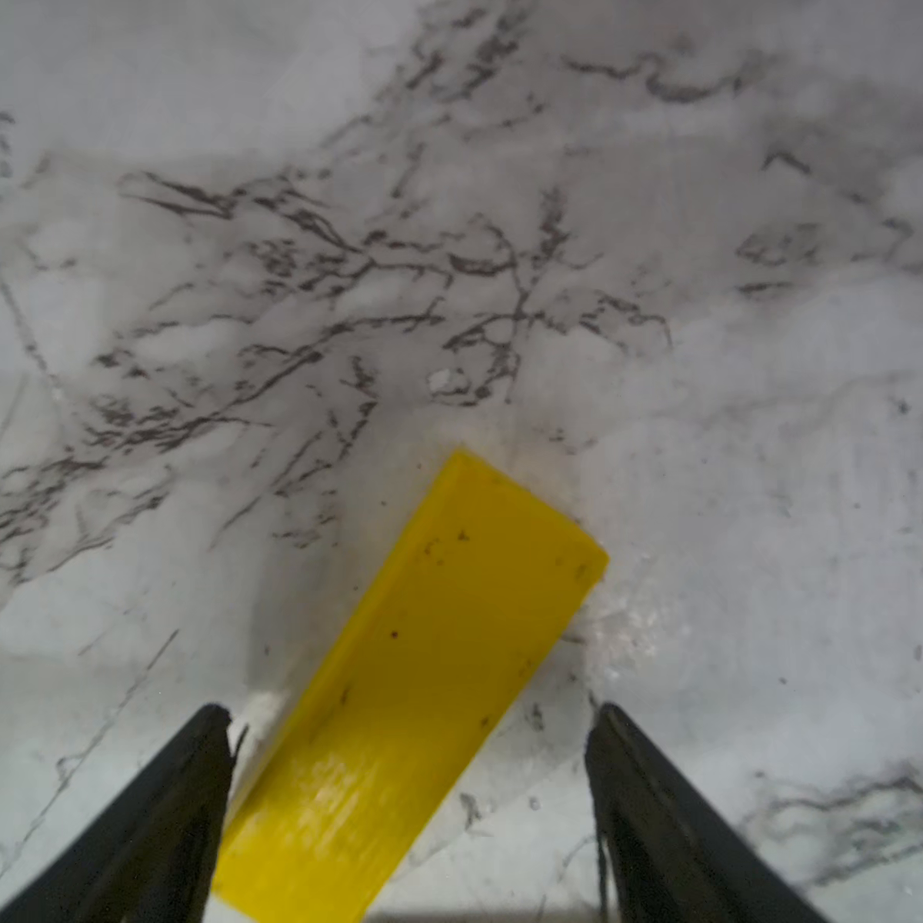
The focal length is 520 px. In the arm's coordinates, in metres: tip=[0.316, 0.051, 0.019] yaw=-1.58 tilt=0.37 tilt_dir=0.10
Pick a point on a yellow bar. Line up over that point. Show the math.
Yellow bar: at (414, 679)
Going straight down, the gripper lands at: (420, 747)
Gap right in the picture ≈ -0.001 m
Gap up in the picture ≈ 0.013 m
Picture right, in the arm's axes = (cos(yaw), sin(yaw)) = (cos(-1.58), sin(-1.58)) = (-0.009, -1.000)
Picture up, in the arm's axes = (-sin(yaw), cos(yaw)) = (1.000, -0.009)
Move = gap right × picture right + gap up × picture up = -0.001 × (-0.009, -1.000) + 0.013 × (1.000, -0.009) = (0.013, 0.001) m
Target = tip + move = (0.316, 0.051) + (0.013, 0.001) = (0.329, 0.052) m
Distance to move = √(0.013² + 0.001²) = 0.013 m
Lined up before the move (within 0.02 m)? 0.013 < 0.02, so yes
